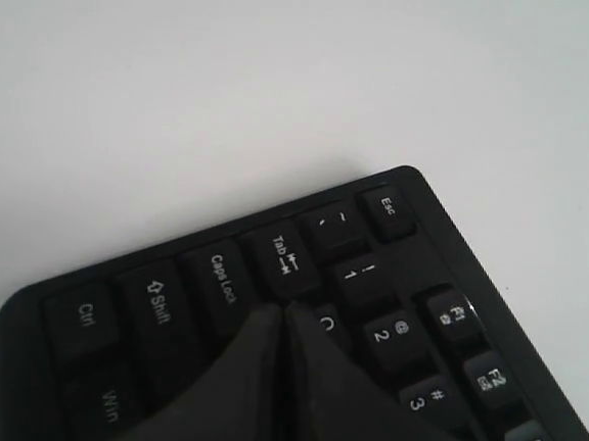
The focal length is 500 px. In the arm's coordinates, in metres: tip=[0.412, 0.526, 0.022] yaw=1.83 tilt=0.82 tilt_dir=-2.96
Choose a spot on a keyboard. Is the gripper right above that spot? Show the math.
Keyboard: pixel (153, 296)
Spot straight below the gripper: (269, 386)
Error right in the picture ≈ -0.034 m
Error up in the picture ≈ 0.020 m
Picture right, in the arm's axes = (cos(yaw), sin(yaw)) = (cos(1.83), sin(1.83)) = (-0.256, 0.967)
Picture up, in the arm's axes = (-sin(yaw), cos(yaw)) = (-0.967, -0.256)
Move = error right × picture right + error up × picture up = -0.034 × (-0.256, 0.967) + 0.020 × (-0.967, -0.256) = (-0.011, -0.038) m
Target = tip + move = (0.412, 0.526) + (-0.011, -0.038) = (0.401, 0.488) m
Length of the move = √((-0.011)² + (-0.038)²) = 0.040 m
Lined up (within 0.02 m)? 0.040 ≥ 0.02, so no
